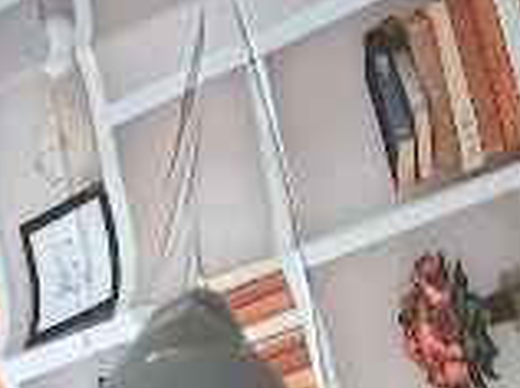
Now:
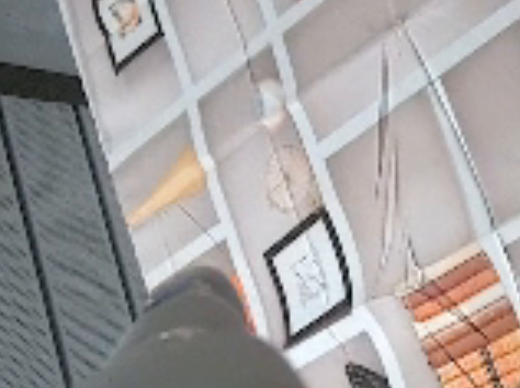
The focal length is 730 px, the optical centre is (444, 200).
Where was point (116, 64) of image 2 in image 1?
out of view
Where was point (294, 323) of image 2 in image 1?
[44, 319]
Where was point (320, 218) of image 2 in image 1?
[96, 197]
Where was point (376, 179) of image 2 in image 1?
[170, 162]
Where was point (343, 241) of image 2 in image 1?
[119, 230]
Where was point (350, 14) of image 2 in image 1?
out of view
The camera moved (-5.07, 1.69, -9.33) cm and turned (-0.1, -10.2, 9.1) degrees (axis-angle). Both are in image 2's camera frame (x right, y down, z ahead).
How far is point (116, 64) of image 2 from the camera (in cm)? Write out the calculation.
Match in image 1: out of view, so can't triangulate
Depth ~ 92.8 cm
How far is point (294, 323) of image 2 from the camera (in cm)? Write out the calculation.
Match in image 1: (44, 319)
Lens distortion: small, but non-square pixels can throw off triangulation
Depth ~ 77.7 cm
